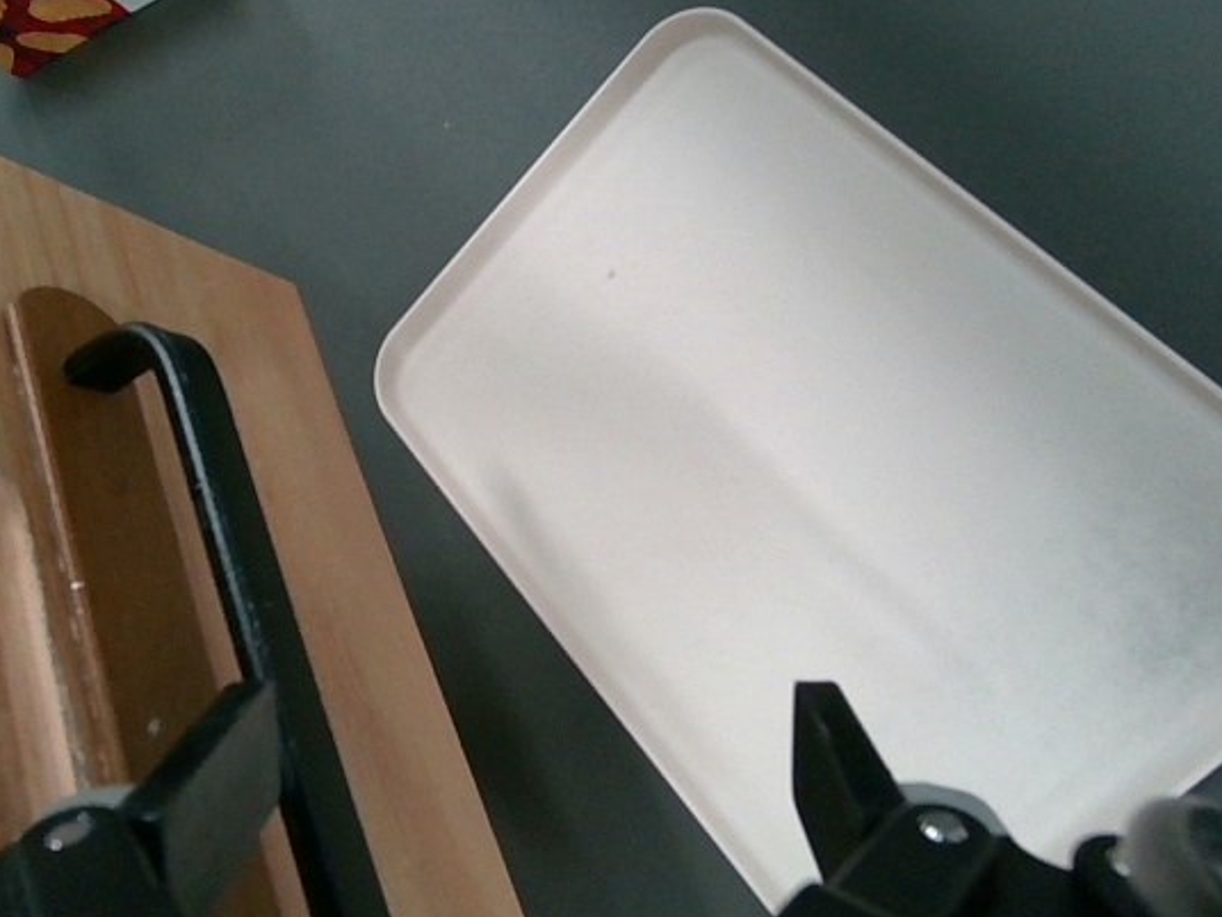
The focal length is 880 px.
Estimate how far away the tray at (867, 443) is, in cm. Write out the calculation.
Actual size ≈ 27.3 cm
Edges: (644, 750), (1060, 265)
Size in pixels = √((1060 - 644)² + (750 - 265)²) = 639 px
Depth = focal length · actual size / size in pixels = 880 · 27.3 / 639 = 37.6 cm
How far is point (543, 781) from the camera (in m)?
0.414
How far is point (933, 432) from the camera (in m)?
0.368
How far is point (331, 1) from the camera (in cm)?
53.2
